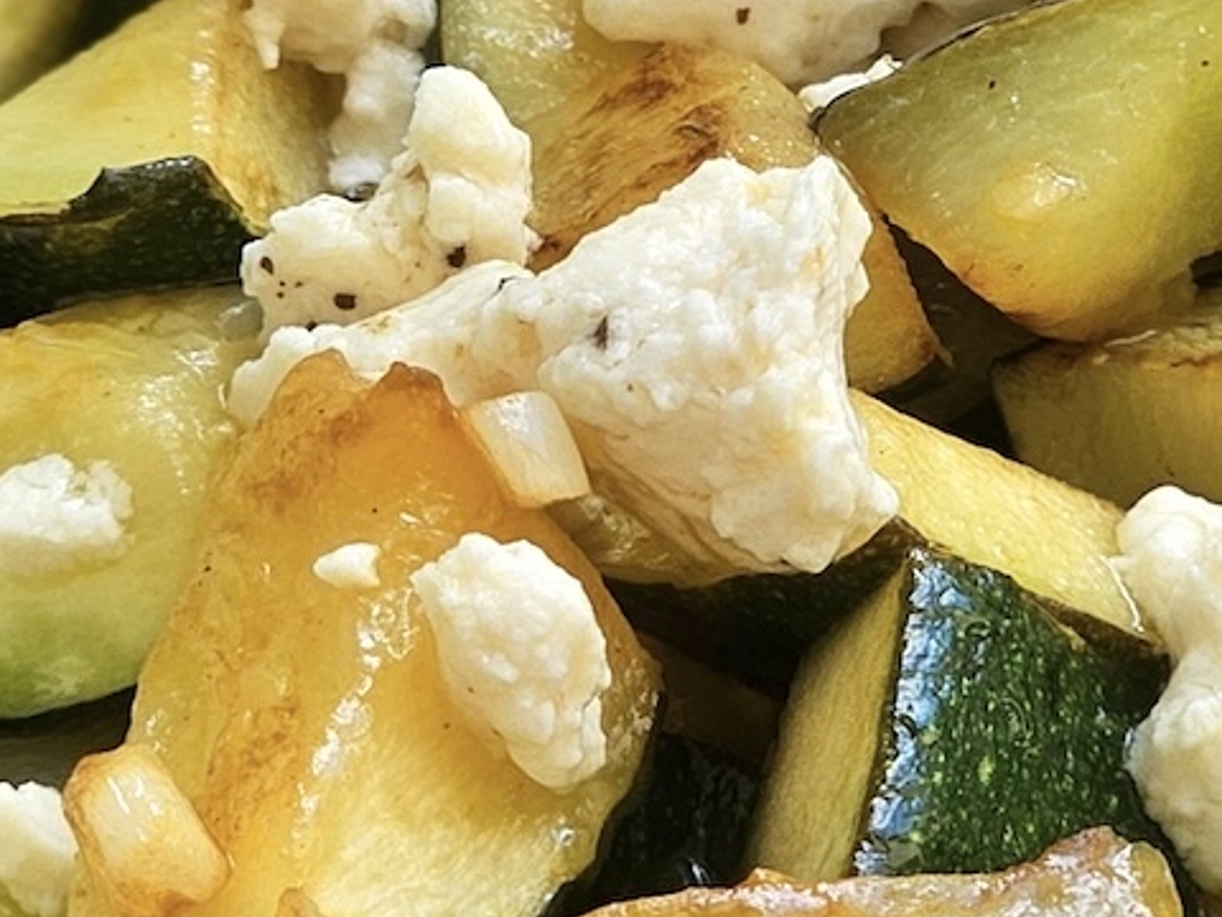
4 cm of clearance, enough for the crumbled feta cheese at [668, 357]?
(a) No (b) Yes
b
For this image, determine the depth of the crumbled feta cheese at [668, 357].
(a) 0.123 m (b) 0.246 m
b
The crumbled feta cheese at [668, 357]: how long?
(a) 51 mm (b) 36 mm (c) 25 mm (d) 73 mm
c
